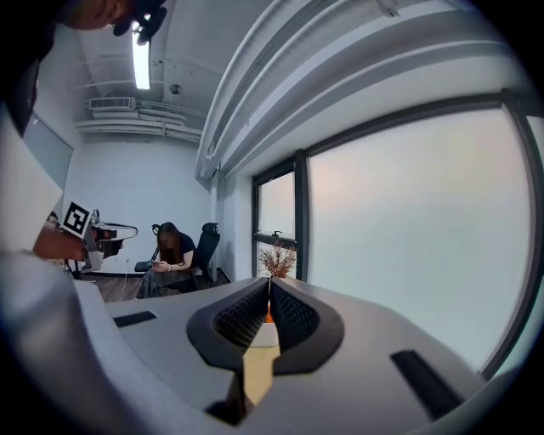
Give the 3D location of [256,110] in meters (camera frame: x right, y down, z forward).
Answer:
(-0.123, -0.832, 0.826)

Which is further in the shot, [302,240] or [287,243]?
[287,243]

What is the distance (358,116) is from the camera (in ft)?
1.99

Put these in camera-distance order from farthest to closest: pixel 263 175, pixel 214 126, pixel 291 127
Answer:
pixel 263 175 → pixel 214 126 → pixel 291 127

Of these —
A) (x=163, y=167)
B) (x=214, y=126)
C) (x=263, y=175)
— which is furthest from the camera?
(x=163, y=167)

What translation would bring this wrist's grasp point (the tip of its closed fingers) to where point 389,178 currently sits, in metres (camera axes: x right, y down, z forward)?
(0.728, -0.293, 0.502)

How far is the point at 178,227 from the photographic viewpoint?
84.99 inches

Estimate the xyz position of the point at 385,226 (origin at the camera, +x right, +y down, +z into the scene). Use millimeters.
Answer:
(697, 53, 641)

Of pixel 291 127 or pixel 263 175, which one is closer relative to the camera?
pixel 291 127

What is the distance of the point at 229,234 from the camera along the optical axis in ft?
6.56

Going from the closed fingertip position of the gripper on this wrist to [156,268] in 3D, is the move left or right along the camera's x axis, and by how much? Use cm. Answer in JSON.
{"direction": "left", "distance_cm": 103.5}

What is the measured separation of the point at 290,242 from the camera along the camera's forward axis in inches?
48.95

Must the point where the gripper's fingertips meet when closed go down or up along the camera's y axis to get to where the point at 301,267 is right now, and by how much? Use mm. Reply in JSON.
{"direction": "down", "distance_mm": 385}

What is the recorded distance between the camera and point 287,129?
87.5 cm

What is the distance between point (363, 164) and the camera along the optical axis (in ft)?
2.43

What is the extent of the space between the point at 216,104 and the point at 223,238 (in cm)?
208.5

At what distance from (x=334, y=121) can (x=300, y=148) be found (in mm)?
418

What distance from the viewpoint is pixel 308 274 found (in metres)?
1.11

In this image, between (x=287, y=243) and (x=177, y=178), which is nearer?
(x=287, y=243)

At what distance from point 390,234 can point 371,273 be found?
0.963 ft

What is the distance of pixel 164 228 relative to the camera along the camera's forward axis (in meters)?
1.03

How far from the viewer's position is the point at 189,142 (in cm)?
220.5

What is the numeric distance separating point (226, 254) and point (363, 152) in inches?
90.26

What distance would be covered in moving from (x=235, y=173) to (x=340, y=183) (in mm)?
1462

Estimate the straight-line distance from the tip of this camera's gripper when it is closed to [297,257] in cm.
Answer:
111.1

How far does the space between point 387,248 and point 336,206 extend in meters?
0.47

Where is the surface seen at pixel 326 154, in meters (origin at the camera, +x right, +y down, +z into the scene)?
(0.461, -0.538, 0.972)
